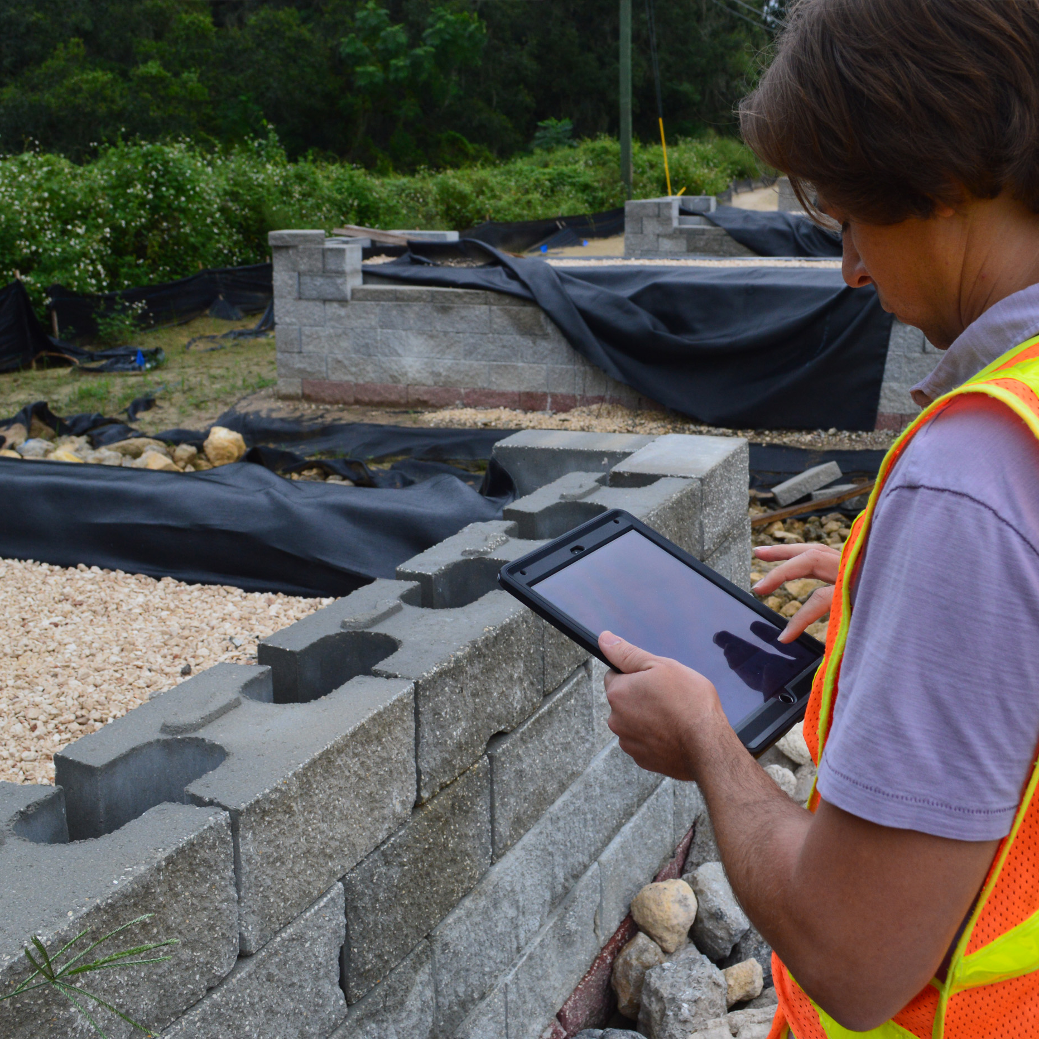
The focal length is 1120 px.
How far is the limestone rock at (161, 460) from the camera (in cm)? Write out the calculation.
Opposite edges: (135, 461), (181, 468)
True span ≈ 30.4 cm
Span in the image = √((181 − 135)² + (468 − 461)²) = 47 px
Distance from the camera = focal length × true span / span in the image = 1120 × 30.4 / 47 = 724.4 cm
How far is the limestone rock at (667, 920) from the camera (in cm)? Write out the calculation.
Opposite edges: (637, 894), (686, 940)
True span ≈ 20.6 cm
Span in the image = √((686 − 637)² + (940 − 894)²) = 67 px
Distance from the camera = focal length × true span / span in the image = 1120 × 20.6 / 67 = 344.4 cm
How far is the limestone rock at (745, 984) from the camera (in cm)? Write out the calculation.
Opposite edges: (754, 958), (727, 1005)
True span ≈ 15.6 cm
Span in the image = √((754 − 727)² + (1005 − 958)²) = 54 px
Distance from the camera = focal length × true span / span in the image = 1120 × 15.6 / 54 = 323.6 cm
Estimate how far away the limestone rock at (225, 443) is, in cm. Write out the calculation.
Opposite edges: (203, 447), (246, 447)
True span ≈ 30.3 cm
Span in the image = 246 − 203 = 43 px
Distance from the camera = focal length × true span / span in the image = 1120 × 30.3 / 43 = 789.2 cm
